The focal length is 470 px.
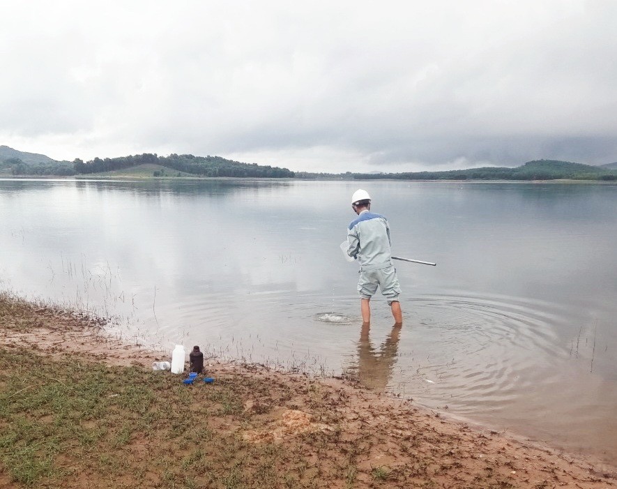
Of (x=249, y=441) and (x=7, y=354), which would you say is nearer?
(x=249, y=441)

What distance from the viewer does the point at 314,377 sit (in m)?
7.12

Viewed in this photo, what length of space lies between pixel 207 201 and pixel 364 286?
154 ft

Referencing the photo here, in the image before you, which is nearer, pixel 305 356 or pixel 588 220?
pixel 305 356

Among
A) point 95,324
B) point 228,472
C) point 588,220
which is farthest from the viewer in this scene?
point 588,220

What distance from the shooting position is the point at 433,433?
527cm

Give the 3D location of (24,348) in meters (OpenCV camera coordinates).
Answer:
(-4.49, 1.64, 7.37)

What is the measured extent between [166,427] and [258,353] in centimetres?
358

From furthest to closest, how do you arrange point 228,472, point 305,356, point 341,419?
point 305,356
point 341,419
point 228,472

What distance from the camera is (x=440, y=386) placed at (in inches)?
275

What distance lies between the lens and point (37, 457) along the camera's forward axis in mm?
4199

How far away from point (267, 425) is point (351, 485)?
52.1 inches

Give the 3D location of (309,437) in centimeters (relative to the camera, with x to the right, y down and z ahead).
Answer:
(1, 201, 486)

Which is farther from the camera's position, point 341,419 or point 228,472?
point 341,419

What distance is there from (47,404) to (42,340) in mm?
3468

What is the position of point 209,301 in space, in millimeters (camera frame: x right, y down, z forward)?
(-2535, 1464, 11930)

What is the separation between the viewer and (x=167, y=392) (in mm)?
5840

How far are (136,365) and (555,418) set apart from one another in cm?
591

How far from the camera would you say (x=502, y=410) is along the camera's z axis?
248 inches

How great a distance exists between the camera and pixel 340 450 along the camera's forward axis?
463 centimetres

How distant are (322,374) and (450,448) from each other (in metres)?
2.70

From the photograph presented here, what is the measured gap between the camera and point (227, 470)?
420 centimetres

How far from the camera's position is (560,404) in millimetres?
6535
